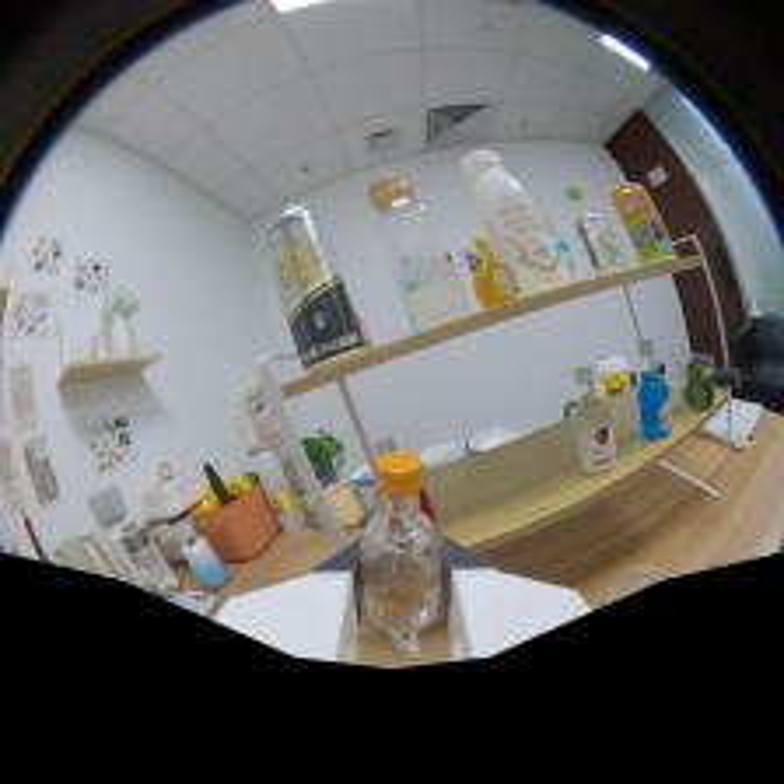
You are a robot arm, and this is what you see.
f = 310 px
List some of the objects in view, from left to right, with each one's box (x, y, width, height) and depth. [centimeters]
- blue bottle: [182, 536, 49, 56], 47.8 cm
- orange basket: [189, 483, 91, 81], 58.4 cm
- white plastic bottle: [252, 452, 52, 80], 69.3 cm
- black and silver can: [266, 203, 102, 165], 21.8 cm
- green potted plant: [301, 427, 45, 59], 143.2 cm
- glass bottle with cork lid: [368, 175, 104, 157], 22.6 cm
- white plastic bottle: [462, 150, 108, 148], 20.4 cm
- yellow glass bottle: [476, 238, 38, 70], 32.0 cm
- clear bottle with label: [567, 189, 59, 84], 20.3 cm
- clear bottle with label: [570, 368, 46, 108], 21.8 cm

